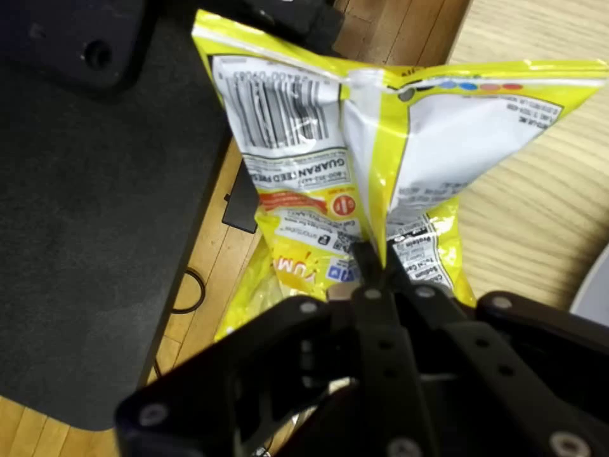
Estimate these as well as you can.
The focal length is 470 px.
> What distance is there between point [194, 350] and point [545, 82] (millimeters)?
1033 millimeters
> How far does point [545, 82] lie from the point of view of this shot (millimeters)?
137 millimeters
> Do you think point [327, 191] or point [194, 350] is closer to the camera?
point [327, 191]
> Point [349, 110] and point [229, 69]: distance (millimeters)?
38 millimeters
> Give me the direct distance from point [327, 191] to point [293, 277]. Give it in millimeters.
37 millimeters
